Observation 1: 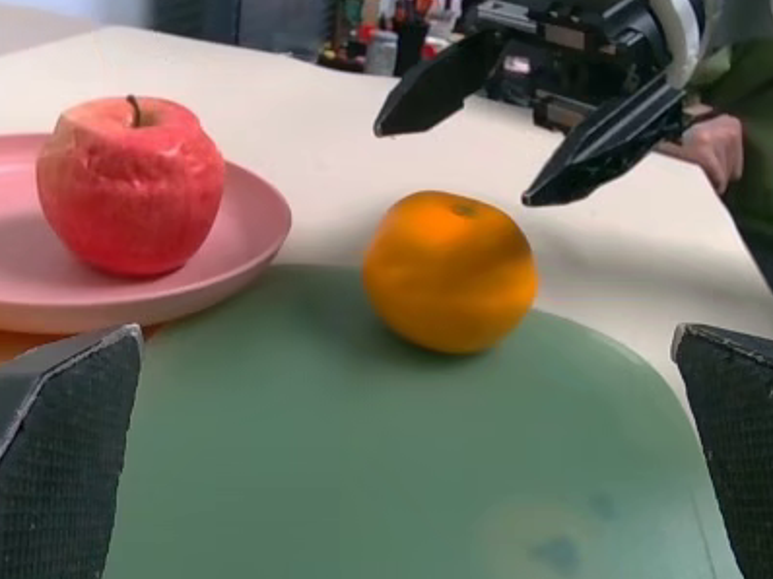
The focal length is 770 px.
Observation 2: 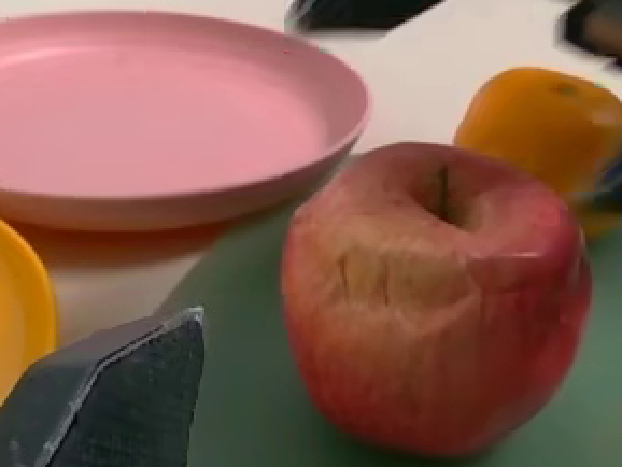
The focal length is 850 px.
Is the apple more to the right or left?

right

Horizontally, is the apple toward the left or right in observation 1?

left

